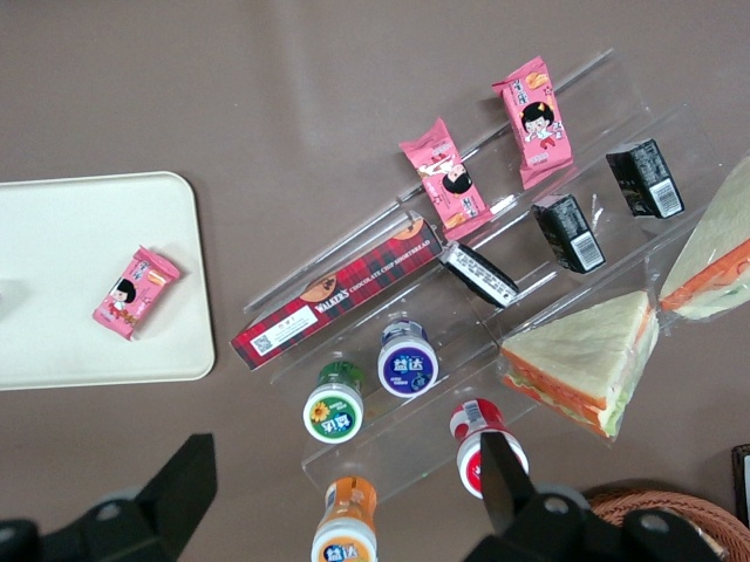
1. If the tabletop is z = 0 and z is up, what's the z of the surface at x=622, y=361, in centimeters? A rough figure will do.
about 23 centimeters
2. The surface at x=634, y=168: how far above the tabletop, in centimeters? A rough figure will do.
about 14 centimeters
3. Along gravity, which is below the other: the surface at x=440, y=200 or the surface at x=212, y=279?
the surface at x=212, y=279
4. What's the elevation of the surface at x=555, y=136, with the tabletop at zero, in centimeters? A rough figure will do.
about 7 centimeters
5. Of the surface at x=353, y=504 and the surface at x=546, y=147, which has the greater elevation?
the surface at x=353, y=504
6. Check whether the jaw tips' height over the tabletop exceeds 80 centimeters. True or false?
false
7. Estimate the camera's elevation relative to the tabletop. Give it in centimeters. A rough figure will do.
about 56 centimeters
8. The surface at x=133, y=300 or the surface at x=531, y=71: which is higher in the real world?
the surface at x=531, y=71
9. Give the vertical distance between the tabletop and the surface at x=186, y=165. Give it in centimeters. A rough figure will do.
about 0 centimeters
